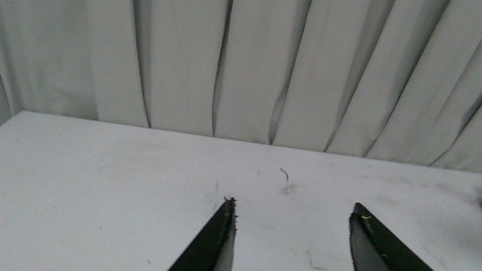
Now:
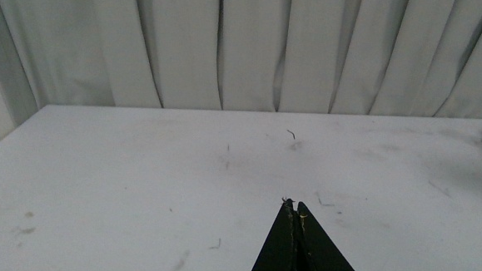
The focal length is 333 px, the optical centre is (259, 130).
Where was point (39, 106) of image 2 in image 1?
[13, 112]
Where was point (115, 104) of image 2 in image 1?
[98, 118]
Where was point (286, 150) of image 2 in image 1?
[278, 193]
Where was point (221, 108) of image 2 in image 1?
[213, 135]
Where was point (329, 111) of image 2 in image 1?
[324, 150]
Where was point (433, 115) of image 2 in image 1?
[430, 164]
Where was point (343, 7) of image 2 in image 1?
[356, 51]
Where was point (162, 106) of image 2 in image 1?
[150, 126]
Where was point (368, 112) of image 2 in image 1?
[365, 155]
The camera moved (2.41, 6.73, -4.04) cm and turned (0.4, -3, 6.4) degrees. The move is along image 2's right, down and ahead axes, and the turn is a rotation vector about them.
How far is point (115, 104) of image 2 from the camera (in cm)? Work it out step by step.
In image 1: (98, 118)
Lens distortion: small
With the camera's turn undone = (98, 118) rotated by (-0.4, 3, -6.4) degrees = (119, 137)
Shift in y = 137 - 104 = 33 px
Pixels from centre = 137 - 130 = 7 px
Depth = (focal length * move down - pixels from centre * move ahead) / shift = (333 * 6.73 - 7 * (-4.04)) / 33 = (2241.09 - (-28.28)) / 33 = 2269.37 / 33 = 68.8 cm
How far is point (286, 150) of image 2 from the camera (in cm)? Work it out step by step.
In image 1: (278, 193)
Lens distortion: small
With the camera's turn undone = (278, 193) rotated by (-0.4, 3, -6.4) degrees = (303, 192)
Shift in y = 192 - 150 = 42 px
Pixels from centre = 192 - 130 = 62 px
Depth = (focal length * move down - pixels from centre * move ahead) / shift = (333 * 6.73 - 62 * (-4.04)) / 42 = (2241.09 - (-250.48)) / 42 = 2491.57 / 42 = 59.3 cm
